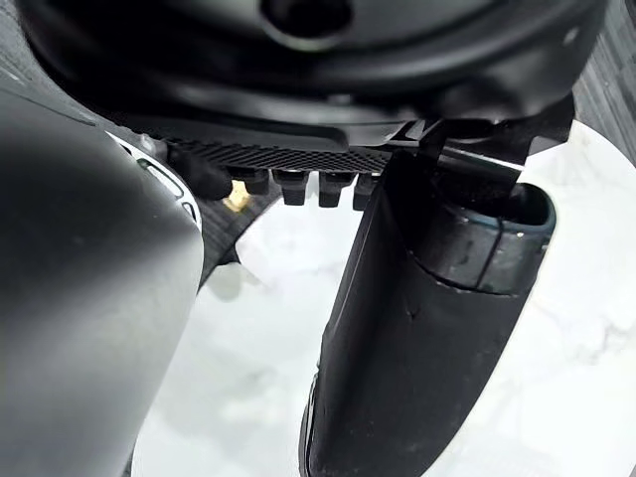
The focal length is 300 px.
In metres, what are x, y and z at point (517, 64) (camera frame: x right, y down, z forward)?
(0.025, -0.025, 0.039)

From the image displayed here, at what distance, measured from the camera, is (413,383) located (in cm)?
5.5

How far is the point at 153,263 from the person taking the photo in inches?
4.94

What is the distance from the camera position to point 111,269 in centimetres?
10.5

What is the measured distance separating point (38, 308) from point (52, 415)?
1.63 inches

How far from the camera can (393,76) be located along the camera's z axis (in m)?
0.042

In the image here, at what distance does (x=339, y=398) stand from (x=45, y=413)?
114mm

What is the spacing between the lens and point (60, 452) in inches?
4.53

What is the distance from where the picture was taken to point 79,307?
0.299ft

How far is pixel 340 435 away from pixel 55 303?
0.291ft

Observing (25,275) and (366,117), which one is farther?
(25,275)

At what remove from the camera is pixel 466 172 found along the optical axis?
0.052 meters

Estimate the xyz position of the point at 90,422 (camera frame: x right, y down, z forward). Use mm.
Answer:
(-103, 71, 129)

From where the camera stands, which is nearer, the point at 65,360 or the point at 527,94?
the point at 527,94

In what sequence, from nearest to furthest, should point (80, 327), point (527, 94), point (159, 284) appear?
point (527, 94)
point (80, 327)
point (159, 284)

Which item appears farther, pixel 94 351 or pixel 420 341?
pixel 94 351

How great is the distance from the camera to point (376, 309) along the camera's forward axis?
0.054 meters

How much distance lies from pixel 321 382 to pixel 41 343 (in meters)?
0.095

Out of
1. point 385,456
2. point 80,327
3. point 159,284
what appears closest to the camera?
point 385,456

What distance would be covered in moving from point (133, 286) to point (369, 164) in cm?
9.6

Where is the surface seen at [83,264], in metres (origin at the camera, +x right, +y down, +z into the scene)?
(-0.079, 0.002, 0.097)

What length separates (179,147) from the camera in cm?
7.7

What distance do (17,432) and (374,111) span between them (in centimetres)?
14.2
